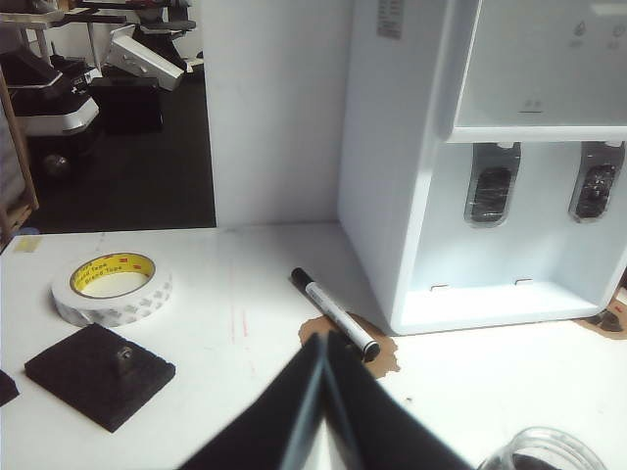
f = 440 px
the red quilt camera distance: Not in this picture.
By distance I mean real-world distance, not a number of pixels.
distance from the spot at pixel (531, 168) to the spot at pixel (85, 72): 301.3 centimeters.
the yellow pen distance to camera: No yellow pen visible.
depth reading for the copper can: Copper can not visible.
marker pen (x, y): (335, 311)
